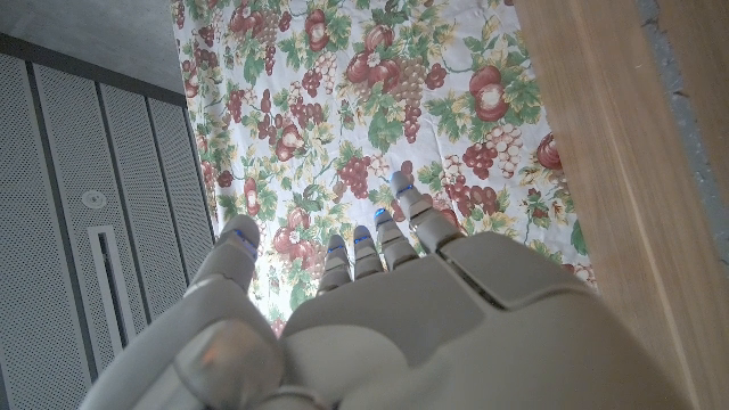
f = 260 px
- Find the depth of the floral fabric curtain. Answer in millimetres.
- 630 millimetres.
